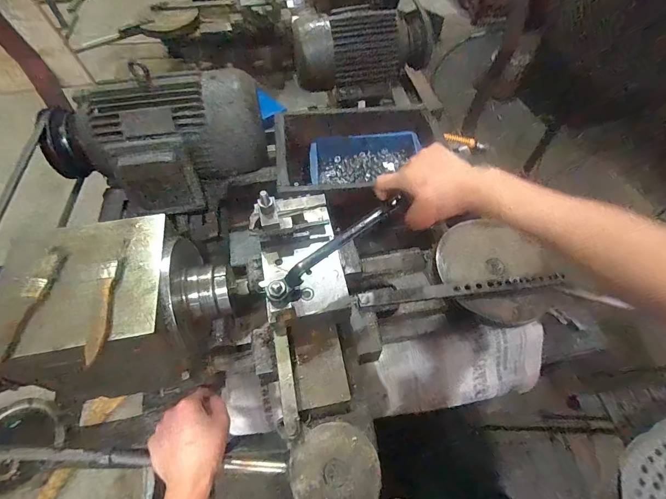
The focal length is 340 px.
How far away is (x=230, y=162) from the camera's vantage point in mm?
646

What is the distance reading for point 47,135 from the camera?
0.585m

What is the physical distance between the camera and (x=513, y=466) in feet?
3.634

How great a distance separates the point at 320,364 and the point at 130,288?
24.9 cm

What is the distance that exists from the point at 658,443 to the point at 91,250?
874mm

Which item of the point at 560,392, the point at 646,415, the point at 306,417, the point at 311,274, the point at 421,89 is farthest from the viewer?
the point at 421,89

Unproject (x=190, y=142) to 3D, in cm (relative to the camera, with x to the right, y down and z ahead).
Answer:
(-24.3, -18.2, 57.3)

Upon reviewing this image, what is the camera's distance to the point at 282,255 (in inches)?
19.93

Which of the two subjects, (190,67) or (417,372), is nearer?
(417,372)

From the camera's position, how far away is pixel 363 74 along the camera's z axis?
0.908 m

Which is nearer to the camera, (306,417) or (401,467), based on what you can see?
(306,417)

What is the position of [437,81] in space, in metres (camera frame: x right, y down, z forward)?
(0.316, -0.509, 1.021)

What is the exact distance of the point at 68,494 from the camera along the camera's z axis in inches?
42.71

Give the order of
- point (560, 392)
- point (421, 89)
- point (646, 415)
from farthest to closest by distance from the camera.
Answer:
point (421, 89) > point (560, 392) > point (646, 415)

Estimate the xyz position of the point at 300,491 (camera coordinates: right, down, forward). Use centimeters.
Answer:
(-3.6, 26.7, 37.1)

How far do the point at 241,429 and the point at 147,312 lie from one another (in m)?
0.321

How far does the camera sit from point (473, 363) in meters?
0.586

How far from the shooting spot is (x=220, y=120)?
588 mm

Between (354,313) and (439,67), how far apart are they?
0.840 metres

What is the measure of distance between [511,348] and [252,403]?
45.1 cm

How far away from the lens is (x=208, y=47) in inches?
45.20

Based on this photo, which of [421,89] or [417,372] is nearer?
[417,372]

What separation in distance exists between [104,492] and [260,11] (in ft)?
5.452
